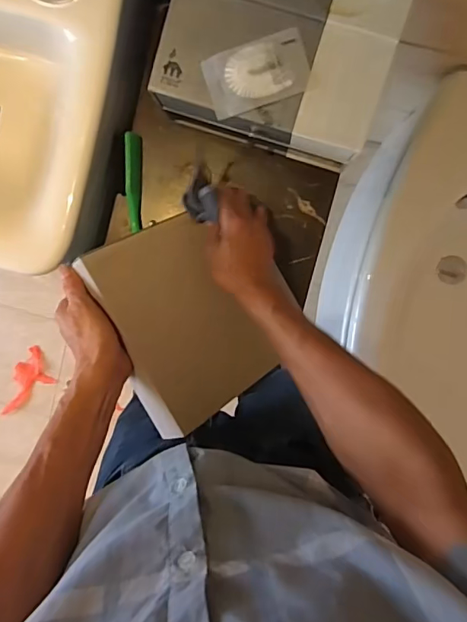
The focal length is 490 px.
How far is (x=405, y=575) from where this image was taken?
0.910 ft

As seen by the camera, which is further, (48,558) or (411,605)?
(48,558)

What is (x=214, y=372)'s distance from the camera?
552mm

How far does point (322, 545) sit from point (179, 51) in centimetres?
50.9

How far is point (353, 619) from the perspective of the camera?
25.0cm

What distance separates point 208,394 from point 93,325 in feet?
0.49

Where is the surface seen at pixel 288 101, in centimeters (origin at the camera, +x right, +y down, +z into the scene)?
(6.1, -23.2, 54.1)

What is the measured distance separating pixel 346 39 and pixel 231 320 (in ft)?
1.09

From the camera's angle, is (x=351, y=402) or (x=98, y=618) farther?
(x=351, y=402)

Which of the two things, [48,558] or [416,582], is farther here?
[48,558]

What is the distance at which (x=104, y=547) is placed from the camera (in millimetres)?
338

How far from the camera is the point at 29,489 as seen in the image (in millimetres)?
421

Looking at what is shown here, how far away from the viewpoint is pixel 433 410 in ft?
5.72

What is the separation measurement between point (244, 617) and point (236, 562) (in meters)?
0.06

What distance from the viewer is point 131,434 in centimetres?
64.6

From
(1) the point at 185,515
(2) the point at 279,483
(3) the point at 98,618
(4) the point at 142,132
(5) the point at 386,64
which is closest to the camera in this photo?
(3) the point at 98,618

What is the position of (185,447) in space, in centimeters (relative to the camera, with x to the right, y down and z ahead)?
(-4.2, 12.0, 43.0)

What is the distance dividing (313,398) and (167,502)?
166 mm

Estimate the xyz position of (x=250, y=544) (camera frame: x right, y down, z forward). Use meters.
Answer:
(0.012, 0.159, 0.334)

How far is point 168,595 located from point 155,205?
0.55 metres

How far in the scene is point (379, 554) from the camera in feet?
0.98

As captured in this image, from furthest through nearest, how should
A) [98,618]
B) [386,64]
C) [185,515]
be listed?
[386,64]
[185,515]
[98,618]

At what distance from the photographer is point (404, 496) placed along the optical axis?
36.3 centimetres
